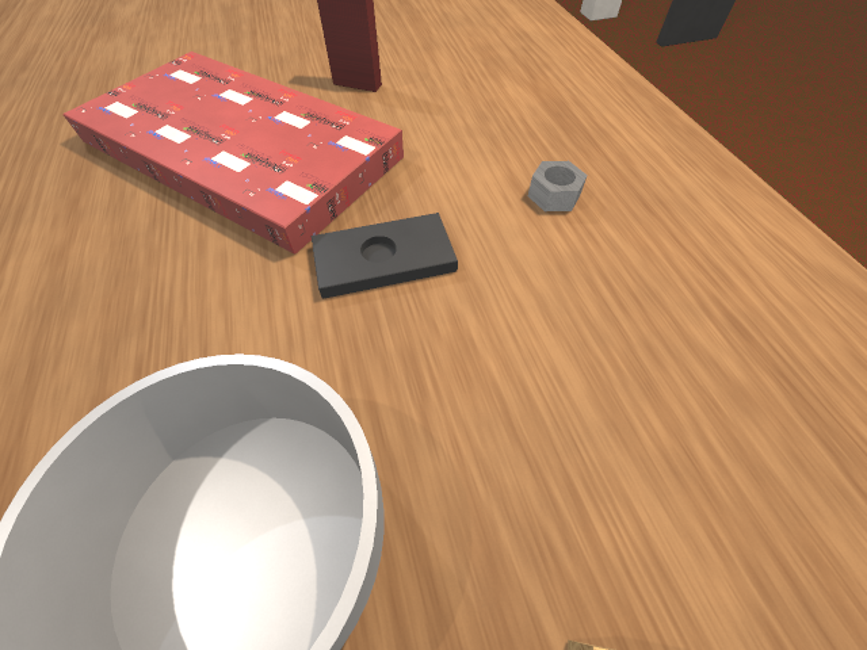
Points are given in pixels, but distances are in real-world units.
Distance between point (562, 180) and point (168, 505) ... 11.5 inches
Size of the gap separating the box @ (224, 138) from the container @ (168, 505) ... 4.0 inches
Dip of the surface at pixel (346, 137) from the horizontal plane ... 0°
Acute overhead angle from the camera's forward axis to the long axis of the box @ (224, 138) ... 57°
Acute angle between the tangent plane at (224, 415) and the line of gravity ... 8°
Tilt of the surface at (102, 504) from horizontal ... 85°
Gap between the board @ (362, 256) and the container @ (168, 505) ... 2.7 inches
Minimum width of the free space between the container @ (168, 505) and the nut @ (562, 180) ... 7.6 inches
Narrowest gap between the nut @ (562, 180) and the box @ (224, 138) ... 3.9 inches
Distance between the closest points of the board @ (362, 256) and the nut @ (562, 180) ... 2.7 inches
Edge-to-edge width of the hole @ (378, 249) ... 0.9 inches
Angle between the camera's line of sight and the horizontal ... 56°
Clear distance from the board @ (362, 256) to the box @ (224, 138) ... 0.2 inches
